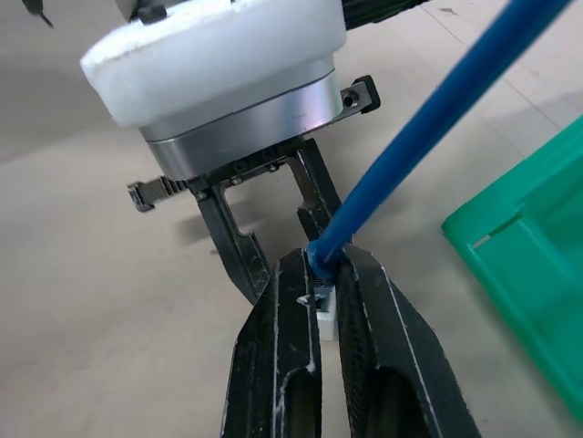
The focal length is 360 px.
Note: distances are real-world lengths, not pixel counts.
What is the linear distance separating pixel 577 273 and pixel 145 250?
16.9 centimetres

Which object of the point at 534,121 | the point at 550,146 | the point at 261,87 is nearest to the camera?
the point at 261,87

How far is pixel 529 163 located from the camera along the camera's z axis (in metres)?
0.119

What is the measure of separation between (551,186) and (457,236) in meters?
0.036

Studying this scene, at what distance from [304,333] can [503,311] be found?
4.46 inches

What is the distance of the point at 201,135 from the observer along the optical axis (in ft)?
0.314

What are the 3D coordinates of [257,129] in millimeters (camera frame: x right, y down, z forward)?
(-8, -25, 99)

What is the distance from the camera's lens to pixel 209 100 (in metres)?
0.087

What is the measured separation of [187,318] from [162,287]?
0.018 m

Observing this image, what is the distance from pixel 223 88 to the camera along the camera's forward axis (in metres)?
0.085

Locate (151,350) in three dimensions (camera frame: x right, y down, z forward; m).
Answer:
(-0.054, 0.053, 0.143)

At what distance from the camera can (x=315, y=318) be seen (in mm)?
68

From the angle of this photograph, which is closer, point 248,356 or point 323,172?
point 248,356

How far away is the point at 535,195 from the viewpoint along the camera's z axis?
12.5 cm

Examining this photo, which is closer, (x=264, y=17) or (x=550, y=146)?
(x=264, y=17)

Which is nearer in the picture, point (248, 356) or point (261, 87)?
point (248, 356)

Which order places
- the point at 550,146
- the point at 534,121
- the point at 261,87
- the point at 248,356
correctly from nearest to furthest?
the point at 248,356 → the point at 261,87 → the point at 550,146 → the point at 534,121

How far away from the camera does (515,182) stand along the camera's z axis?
12.2 cm

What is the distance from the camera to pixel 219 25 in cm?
7.7

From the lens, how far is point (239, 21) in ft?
0.253

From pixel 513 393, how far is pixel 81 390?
0.165 metres

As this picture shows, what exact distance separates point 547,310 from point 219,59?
0.446 ft

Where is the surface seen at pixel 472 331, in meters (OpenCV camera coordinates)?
(0.076, 0.046, 0.146)
